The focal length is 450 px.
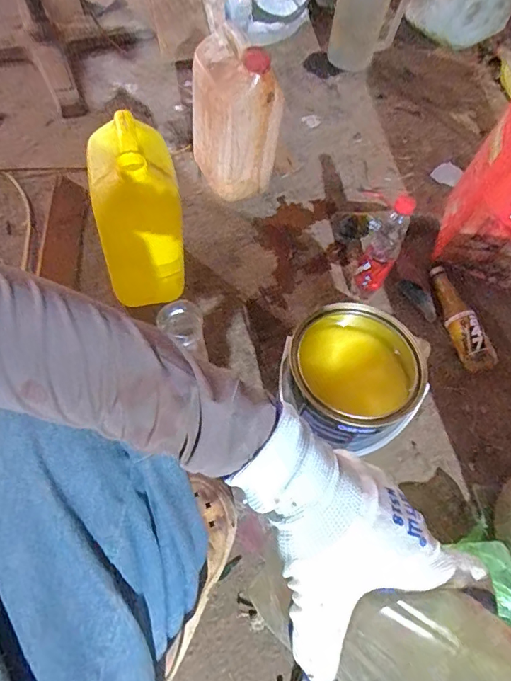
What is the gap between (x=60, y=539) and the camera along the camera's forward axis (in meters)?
0.26

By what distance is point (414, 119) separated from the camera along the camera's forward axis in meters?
1.18

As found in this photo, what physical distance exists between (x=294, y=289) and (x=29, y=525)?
681 millimetres

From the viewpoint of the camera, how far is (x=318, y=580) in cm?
24.1

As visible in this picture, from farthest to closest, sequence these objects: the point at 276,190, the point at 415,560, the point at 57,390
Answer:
1. the point at 276,190
2. the point at 415,560
3. the point at 57,390

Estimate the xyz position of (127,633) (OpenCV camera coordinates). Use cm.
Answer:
(-8.0, 18.3, 28.3)

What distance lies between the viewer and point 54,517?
254 mm

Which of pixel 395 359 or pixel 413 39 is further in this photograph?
pixel 413 39

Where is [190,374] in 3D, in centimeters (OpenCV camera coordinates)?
(-3.5, 1.8, 24.1)

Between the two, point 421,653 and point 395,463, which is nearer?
point 421,653

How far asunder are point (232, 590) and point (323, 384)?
306 mm

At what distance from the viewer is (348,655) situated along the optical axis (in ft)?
0.82

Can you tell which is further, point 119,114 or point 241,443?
point 119,114

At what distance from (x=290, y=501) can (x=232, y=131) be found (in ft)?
2.46

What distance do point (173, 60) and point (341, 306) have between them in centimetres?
96.2

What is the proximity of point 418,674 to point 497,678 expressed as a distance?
1.45 inches

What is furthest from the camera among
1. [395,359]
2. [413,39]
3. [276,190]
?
[413,39]

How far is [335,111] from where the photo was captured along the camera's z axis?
3.836ft

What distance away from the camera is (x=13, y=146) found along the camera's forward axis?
0.96 meters

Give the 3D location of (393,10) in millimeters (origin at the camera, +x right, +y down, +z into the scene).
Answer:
(364, -869, 1193)

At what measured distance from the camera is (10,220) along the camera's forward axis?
872 millimetres

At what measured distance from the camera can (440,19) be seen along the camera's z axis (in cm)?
130.8

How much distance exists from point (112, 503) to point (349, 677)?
16.6 cm
